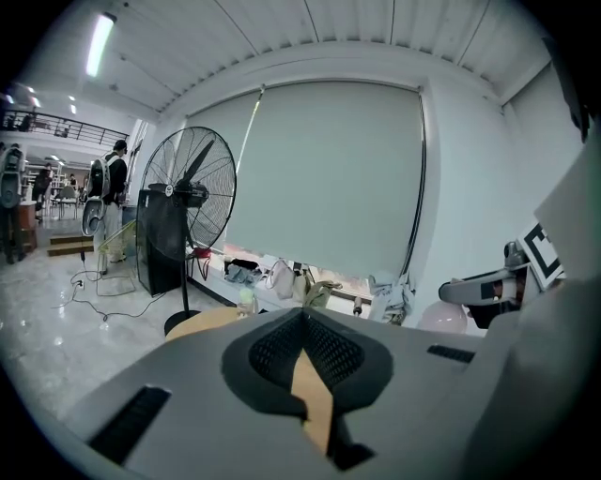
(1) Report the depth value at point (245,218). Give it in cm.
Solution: 133.7 cm.
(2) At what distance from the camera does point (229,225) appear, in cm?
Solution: 139.7 cm.
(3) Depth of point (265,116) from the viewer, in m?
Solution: 1.204 m.
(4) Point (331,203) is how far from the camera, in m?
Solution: 1.120 m.
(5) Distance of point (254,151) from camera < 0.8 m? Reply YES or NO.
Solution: NO.
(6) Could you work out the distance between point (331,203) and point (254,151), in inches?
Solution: 37.3 in.
